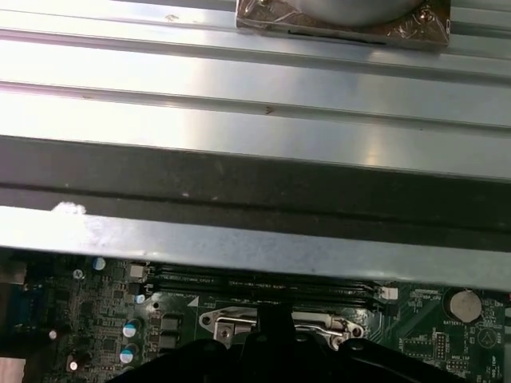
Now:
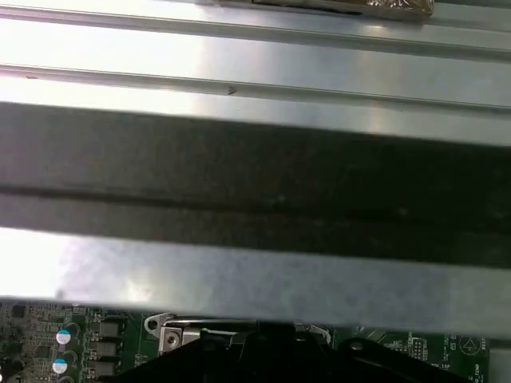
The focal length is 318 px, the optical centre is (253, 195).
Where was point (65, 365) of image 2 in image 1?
[130, 356]
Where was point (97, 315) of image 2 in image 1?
[156, 312]
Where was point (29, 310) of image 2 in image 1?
[96, 307]
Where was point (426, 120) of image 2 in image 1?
[443, 138]
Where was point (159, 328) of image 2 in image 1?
[213, 323]
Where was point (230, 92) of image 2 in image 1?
[267, 111]
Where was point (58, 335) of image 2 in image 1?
[125, 329]
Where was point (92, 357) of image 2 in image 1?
[152, 349]
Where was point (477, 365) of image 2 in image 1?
[493, 357]
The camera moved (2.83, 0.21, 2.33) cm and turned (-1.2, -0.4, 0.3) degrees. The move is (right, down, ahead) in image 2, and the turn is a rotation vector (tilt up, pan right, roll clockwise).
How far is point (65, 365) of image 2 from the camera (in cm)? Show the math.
Same point in image 1: (130, 356)
Lens distortion: small
Without the rotation = (130, 356) rotated by (1.2, 0.4, -0.3) degrees = (135, 348)
Shift in x = 135 - 65 = 70 px
Pixels from centre = 135 - 253 = -118 px
Depth = (focal length × move right - pixels from centre × move ahead) / shift = (318 × 2.83 - (-118) × 2.33) / 70 = (899.94 - (-274.94)) / 70 = 1174.88 / 70 = 16.8 cm
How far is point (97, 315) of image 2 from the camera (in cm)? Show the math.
Same point in image 1: (156, 312)
Lens distortion: small
Without the rotation = (156, 312) rotated by (1.2, 0.4, -0.3) degrees = (160, 305)
Shift in x = 160 - 97 = 63 px
Pixels from centre = 160 - 253 = -93 px
Depth = (focal length × move right - pixels from centre × move ahead) / shift = (318 × 2.83 - (-93) × 2.33) / 63 = (899.94 - (-216.69)) / 63 = 1116.63 / 63 = 17.7 cm
